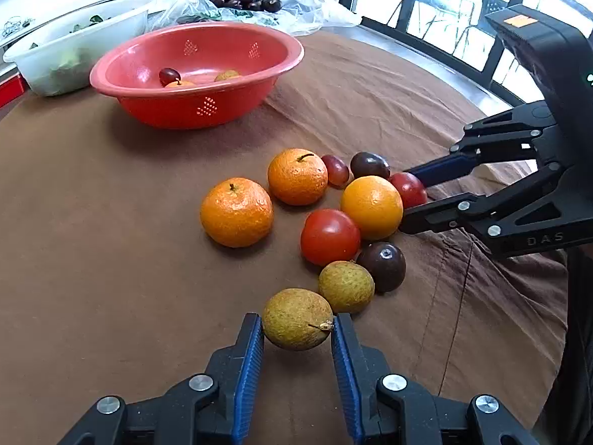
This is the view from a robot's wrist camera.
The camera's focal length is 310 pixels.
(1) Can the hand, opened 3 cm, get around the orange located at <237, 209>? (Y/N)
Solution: N
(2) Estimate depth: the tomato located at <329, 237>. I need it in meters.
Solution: Approx. 0.163 m
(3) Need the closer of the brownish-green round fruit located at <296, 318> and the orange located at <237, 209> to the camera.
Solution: The brownish-green round fruit
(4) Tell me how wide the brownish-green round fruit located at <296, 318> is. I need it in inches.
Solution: Approx. 1.1 in
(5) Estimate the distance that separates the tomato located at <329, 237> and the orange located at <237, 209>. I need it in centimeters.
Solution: Approx. 5.1 cm
